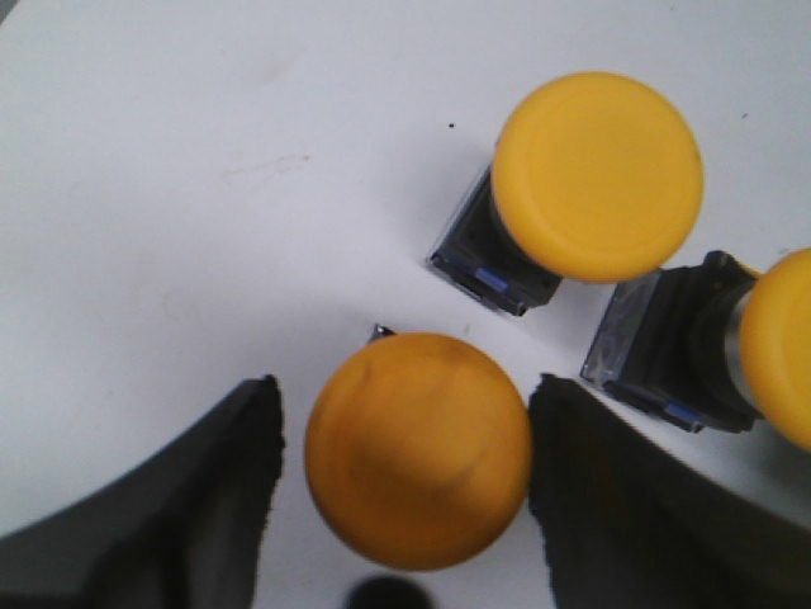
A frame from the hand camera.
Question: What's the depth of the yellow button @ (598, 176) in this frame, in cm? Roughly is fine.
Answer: 11 cm

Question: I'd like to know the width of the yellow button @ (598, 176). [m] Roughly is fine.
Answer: 0.04 m

